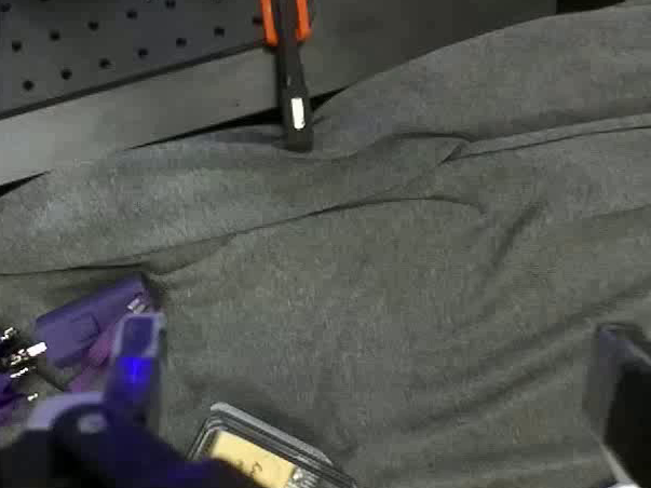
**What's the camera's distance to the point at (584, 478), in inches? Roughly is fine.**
23in from the camera.

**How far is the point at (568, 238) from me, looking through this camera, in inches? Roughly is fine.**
Close to 22in.

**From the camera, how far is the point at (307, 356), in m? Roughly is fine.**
About 0.54m from the camera.

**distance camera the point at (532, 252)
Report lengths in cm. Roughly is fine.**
Roughly 56cm.

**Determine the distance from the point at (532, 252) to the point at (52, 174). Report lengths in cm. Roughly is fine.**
Looks like 32cm.

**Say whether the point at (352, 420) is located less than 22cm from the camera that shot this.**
No

